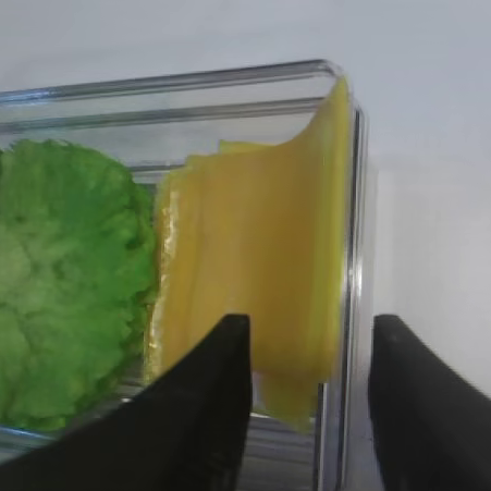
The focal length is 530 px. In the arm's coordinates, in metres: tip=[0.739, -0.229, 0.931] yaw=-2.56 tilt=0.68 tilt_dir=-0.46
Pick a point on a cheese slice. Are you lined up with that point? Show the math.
Cheese slice: at (259, 255)
Where the gripper would land if lowered straight down: (327, 353)
Offset right in the image ≈ -0.038 m
Offset up in the image ≈ 0.033 m
Image right, in the arm's axes = (cos(yaw), sin(yaw)) = (cos(-2.56), sin(-2.56)) = (-0.836, -0.549)
Image up, in the arm's axes = (-sin(yaw), cos(yaw)) = (0.549, -0.836)
Move = offset right × image right + offset up × image up = -0.038 × (-0.836, -0.549) + 0.033 × (0.549, -0.836) = (0.050, -0.007) m
New position = tip + move = (0.739, -0.229) + (0.050, -0.007) = (0.789, -0.236) m
Length of the move = √(0.050² + (-0.007)²) = 0.050 m
Lined up (within 0.02 m)? 0.050 ≥ 0.02, so no
